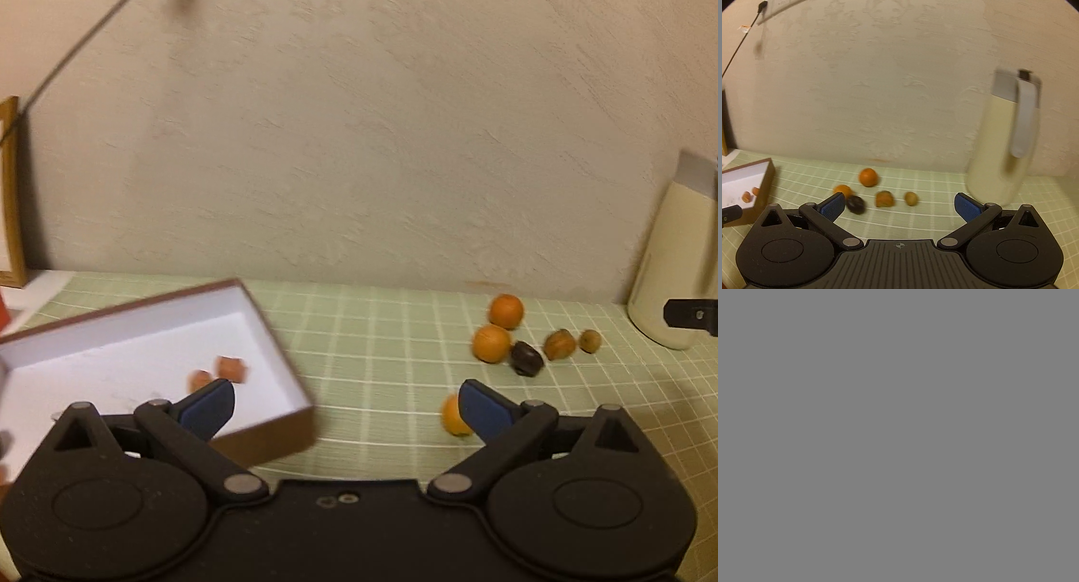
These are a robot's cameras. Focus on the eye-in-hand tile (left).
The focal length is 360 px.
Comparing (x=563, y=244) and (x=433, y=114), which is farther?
(x=563, y=244)

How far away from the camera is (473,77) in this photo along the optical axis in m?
0.36

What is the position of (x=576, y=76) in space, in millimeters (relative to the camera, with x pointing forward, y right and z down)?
(335, 283, -280)

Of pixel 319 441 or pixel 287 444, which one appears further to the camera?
pixel 319 441

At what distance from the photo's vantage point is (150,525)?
42 millimetres

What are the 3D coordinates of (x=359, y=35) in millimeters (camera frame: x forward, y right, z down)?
(341, 3, -302)

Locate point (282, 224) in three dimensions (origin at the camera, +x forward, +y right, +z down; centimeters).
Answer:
(45.8, -10.0, -8.9)

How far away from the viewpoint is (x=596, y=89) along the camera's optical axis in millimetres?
338

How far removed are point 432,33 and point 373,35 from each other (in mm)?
70

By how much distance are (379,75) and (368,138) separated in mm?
82

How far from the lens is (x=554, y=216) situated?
1.408ft

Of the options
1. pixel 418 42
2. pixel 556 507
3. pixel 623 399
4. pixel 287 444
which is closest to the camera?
pixel 556 507

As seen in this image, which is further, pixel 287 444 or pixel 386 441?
pixel 386 441

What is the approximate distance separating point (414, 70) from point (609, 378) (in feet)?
1.36

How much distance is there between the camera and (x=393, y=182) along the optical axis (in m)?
0.43

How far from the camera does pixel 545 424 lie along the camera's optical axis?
8.1cm

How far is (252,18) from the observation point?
0.33m

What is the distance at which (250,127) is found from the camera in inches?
15.72

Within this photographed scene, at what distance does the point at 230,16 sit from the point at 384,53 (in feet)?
0.66

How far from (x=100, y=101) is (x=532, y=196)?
63.2 centimetres

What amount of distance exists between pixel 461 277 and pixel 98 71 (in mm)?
629

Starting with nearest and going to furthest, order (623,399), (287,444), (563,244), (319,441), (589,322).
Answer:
(287,444) < (319,441) < (623,399) < (589,322) < (563,244)

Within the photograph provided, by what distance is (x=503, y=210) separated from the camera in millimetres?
433
